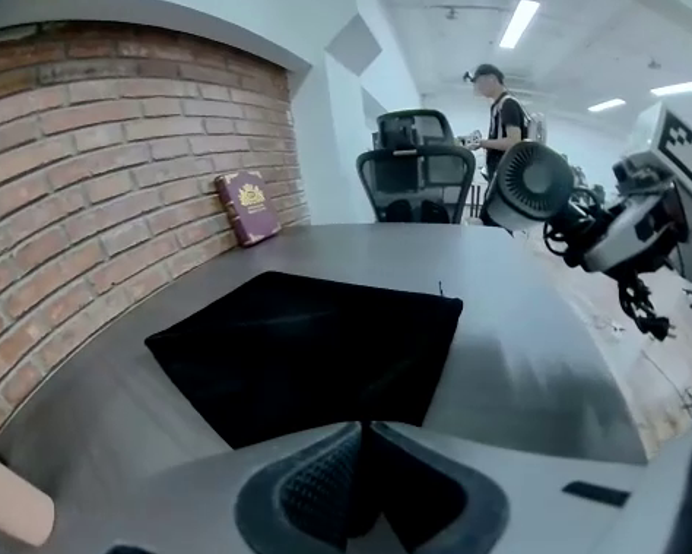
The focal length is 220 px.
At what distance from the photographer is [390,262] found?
0.406 meters

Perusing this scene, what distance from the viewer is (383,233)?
612 mm

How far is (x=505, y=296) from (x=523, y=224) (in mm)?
126

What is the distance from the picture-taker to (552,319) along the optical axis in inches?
7.99

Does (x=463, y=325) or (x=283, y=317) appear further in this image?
(x=283, y=317)

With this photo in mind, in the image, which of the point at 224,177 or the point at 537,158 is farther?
the point at 224,177

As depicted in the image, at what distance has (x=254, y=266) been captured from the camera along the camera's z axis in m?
0.484

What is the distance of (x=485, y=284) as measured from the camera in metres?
0.296

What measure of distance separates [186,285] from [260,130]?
2.105ft

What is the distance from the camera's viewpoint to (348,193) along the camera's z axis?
102.1 cm

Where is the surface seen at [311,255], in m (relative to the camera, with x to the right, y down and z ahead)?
(-0.078, -0.050, 0.500)

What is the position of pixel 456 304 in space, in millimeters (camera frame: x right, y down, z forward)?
(138, 32, 254)

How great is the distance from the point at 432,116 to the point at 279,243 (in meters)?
0.747

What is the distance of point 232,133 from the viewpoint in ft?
2.113

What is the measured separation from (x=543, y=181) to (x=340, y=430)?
23.9 cm

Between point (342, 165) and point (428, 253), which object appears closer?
point (428, 253)

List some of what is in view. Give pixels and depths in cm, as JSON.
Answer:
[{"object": "dark red book", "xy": [247, 208], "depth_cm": 65.4}]

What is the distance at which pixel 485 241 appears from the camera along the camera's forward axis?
48.0 centimetres
